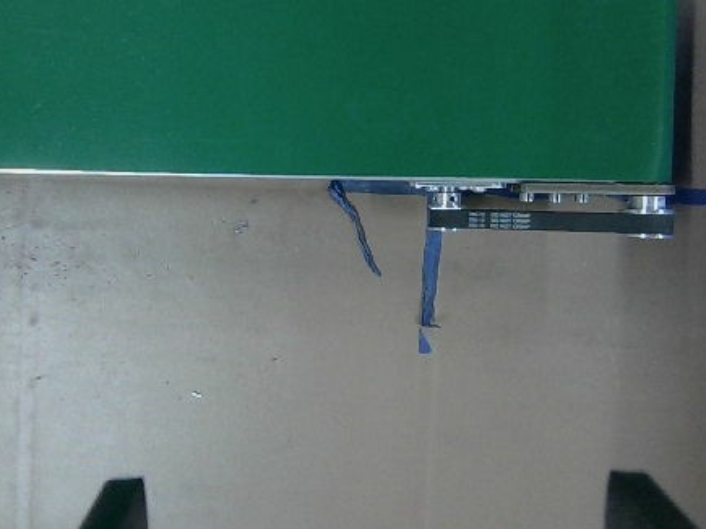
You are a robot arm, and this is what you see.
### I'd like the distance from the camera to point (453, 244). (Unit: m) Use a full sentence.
The camera sees point (453, 244) at a depth of 0.463 meters.

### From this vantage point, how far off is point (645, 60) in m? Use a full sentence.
In this image, the depth of point (645, 60) is roughly 0.385 meters.

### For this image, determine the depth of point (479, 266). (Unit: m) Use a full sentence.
Seen from the camera, point (479, 266) lies at a depth of 0.465 meters.

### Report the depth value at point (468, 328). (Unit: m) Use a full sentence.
The depth of point (468, 328) is 0.469 meters.

